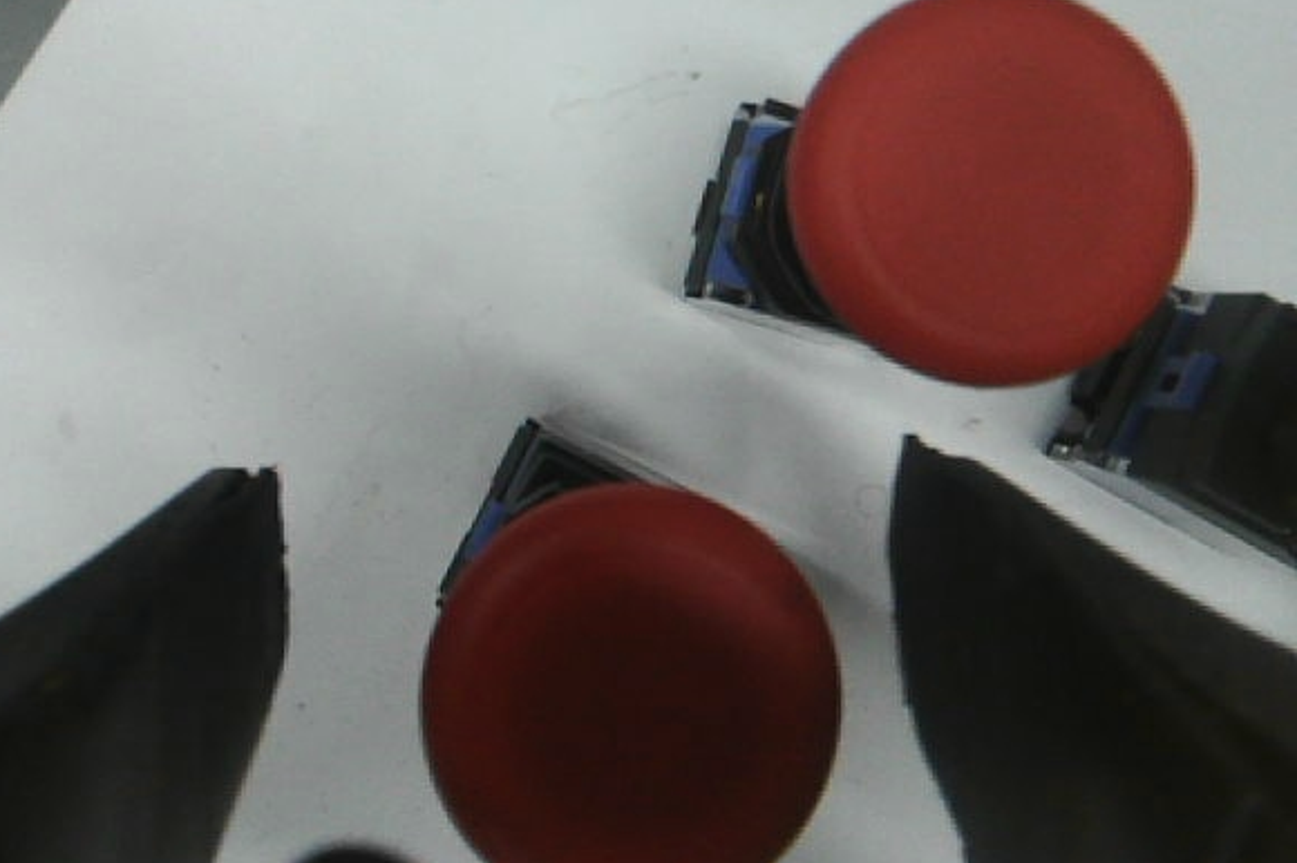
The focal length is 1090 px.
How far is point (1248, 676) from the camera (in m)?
0.074
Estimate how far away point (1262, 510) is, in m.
0.137
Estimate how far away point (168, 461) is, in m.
0.171
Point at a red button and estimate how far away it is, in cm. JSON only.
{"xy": [991, 168], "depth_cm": 10.3}
